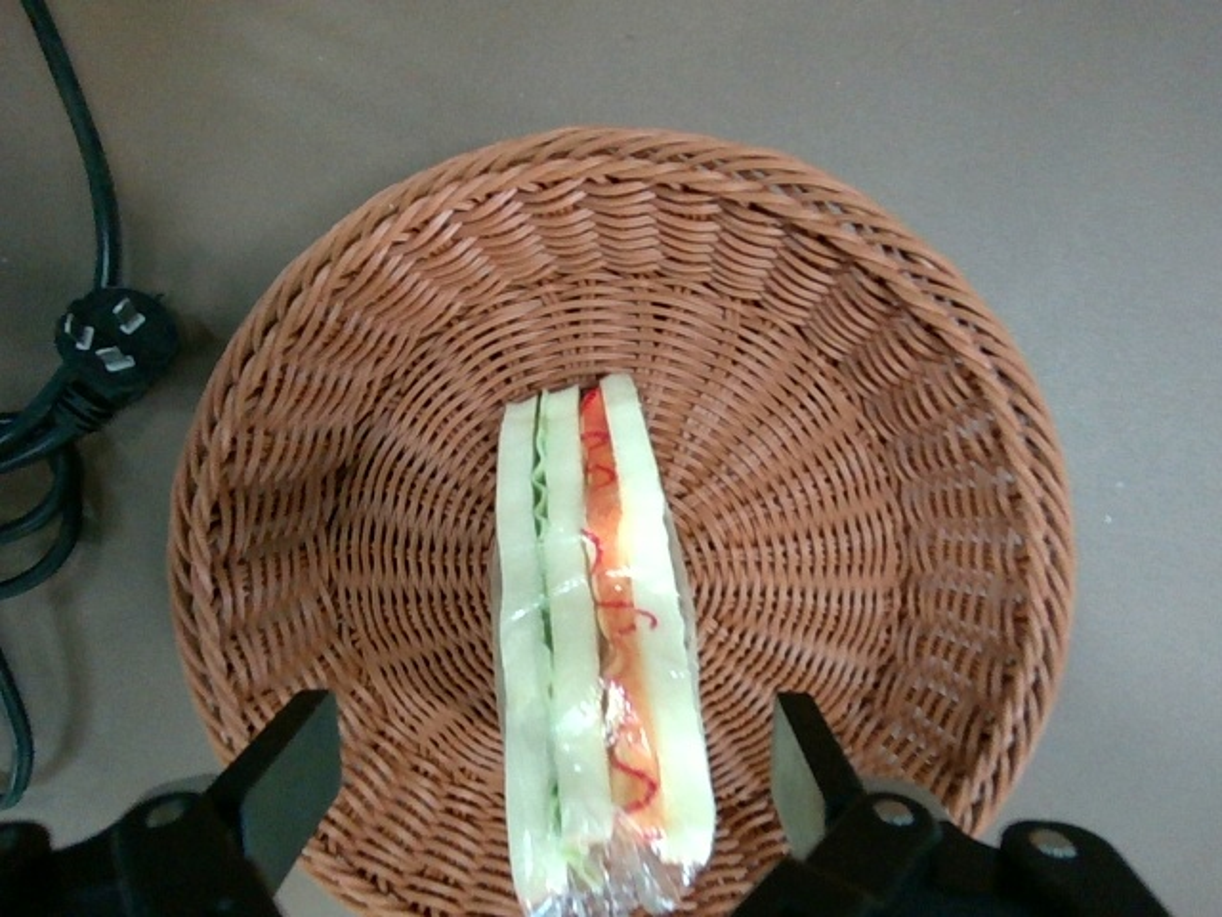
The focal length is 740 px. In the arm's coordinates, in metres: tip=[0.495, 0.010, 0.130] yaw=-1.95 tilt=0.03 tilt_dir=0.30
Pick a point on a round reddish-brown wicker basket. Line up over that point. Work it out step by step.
Round reddish-brown wicker basket: at (898, 480)
Where the gripper would land: (571, 653)
Gap right in the image ≈ 0.114 m
Gap up in the image ≈ 0.032 m
Image right, in the arm's axes = (cos(yaw), sin(yaw)) = (cos(-1.95), sin(-1.95)) = (-0.370, -0.929)
Image up, in the arm's axes = (-sin(yaw), cos(yaw)) = (0.929, -0.370)
Move = gap right × image right + gap up × image up = 0.114 × (-0.370, -0.929) + 0.032 × (0.929, -0.370) = (-0.012, -0.118) m
New position = tip + move = (0.495, 0.010) + (-0.012, -0.118) = (0.483, -0.108) m
Length of the move = √((-0.012)² + (-0.118)²) = 0.119 m
Already lined up (within 0.02 m)? 0.119 ≥ 0.02, so no
